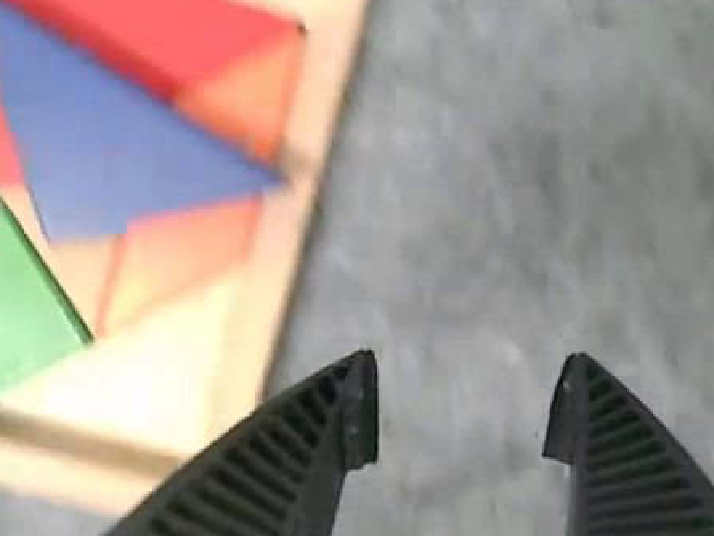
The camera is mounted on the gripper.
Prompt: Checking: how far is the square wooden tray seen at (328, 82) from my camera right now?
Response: about 151 mm

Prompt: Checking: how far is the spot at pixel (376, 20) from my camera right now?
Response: about 157 mm

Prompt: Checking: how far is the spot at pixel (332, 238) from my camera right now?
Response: about 165 mm

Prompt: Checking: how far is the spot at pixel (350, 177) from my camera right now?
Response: about 163 mm

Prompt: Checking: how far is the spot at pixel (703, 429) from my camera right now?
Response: about 170 mm

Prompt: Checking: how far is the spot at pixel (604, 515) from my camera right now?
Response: about 88 mm

